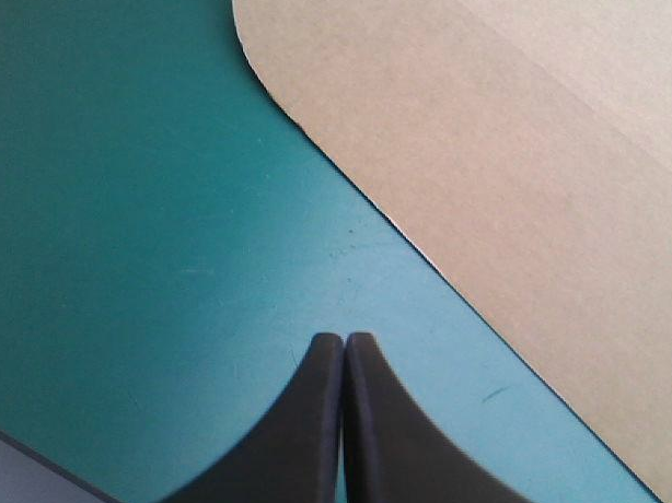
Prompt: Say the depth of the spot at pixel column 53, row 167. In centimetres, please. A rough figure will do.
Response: It's about 26cm away.

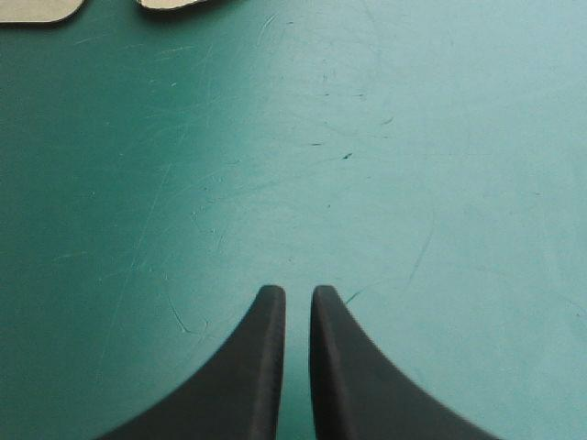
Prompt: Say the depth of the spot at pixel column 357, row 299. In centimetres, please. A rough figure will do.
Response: It's about 22cm away.

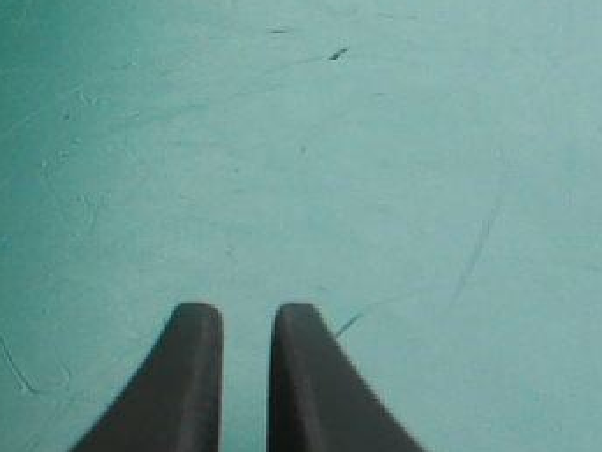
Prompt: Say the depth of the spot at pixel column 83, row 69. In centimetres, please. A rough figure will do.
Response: It's about 24cm away.

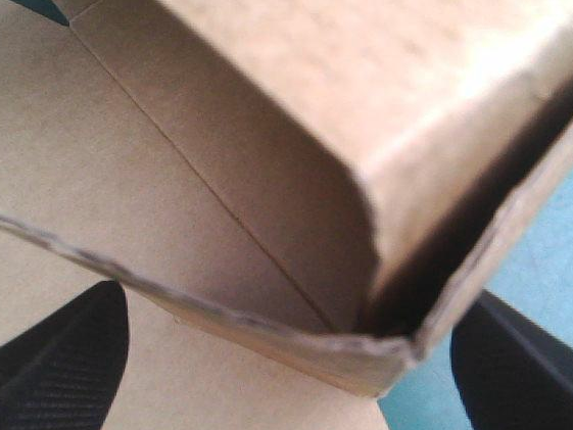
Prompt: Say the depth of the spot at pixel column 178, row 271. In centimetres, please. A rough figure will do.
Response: It's about 25cm away.

